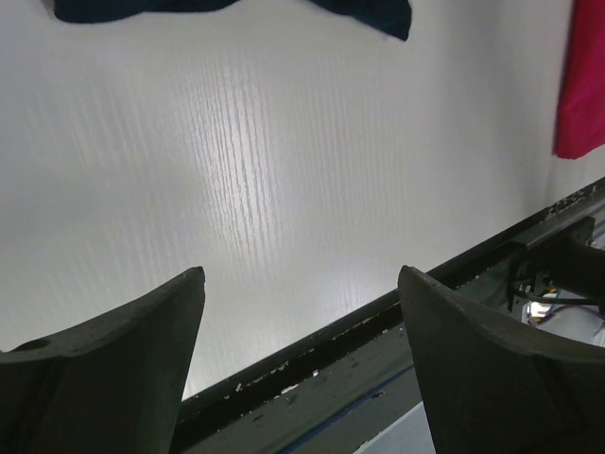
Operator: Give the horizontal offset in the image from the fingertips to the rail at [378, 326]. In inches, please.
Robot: Right: 2.7 in.
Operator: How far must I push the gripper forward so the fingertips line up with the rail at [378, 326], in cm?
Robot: Approximately 5.7 cm.
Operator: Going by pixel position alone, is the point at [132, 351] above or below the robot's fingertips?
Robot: Below.
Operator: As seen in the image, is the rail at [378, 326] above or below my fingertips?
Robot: Below.
